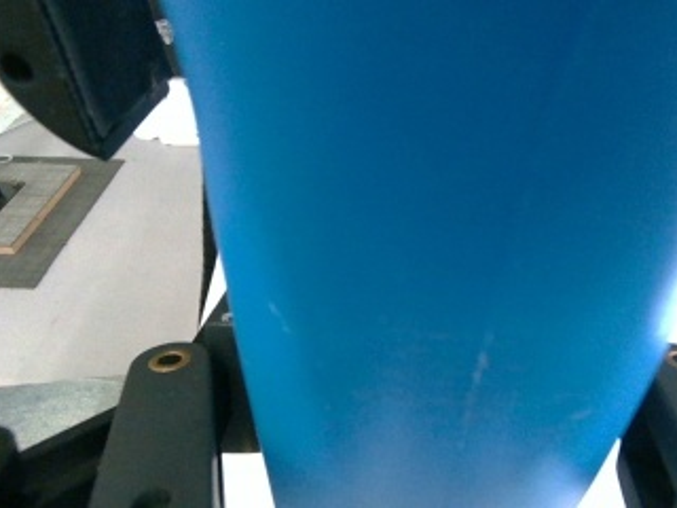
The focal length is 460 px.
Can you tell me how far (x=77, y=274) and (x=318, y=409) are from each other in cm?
128.0

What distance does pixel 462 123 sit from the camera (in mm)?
38

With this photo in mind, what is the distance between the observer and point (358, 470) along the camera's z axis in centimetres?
6.8

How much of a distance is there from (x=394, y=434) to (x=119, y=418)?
39 millimetres

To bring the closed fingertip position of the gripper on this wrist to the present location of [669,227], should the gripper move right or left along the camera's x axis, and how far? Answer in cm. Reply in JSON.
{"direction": "right", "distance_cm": 2.0}

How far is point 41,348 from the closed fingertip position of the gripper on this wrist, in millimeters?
1119

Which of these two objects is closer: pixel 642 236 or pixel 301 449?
pixel 642 236

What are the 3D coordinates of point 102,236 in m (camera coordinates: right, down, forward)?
(-0.641, -0.049, 1.270)

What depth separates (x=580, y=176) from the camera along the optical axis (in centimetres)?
4.0

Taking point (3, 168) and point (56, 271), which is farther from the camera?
point (3, 168)

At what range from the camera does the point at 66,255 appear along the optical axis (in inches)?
47.74

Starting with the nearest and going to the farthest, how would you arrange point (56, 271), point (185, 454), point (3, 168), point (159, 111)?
point (185, 454), point (56, 271), point (3, 168), point (159, 111)

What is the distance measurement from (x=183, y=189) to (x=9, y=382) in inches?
27.61

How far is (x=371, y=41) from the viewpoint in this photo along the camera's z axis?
0.036 m

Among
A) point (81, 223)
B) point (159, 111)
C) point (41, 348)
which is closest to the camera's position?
point (41, 348)

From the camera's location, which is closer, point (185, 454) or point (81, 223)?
point (185, 454)

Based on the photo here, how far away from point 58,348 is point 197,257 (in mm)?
372

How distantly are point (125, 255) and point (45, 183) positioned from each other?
43.9 centimetres

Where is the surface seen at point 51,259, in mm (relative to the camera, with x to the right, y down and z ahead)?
(-736, 13, 1203)

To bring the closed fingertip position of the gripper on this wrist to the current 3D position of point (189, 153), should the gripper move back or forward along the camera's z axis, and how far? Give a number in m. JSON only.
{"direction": "forward", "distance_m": 1.497}

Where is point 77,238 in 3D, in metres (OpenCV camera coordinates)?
(-0.706, -0.043, 1.264)

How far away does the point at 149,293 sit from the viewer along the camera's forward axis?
1.122 m

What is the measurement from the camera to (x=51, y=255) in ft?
3.974

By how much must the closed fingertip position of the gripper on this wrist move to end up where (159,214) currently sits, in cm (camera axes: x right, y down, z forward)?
(-52.7, -12.0, 123.1)

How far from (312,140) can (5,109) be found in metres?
2.202

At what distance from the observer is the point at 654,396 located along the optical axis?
68mm

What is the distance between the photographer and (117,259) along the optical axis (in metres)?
1.206
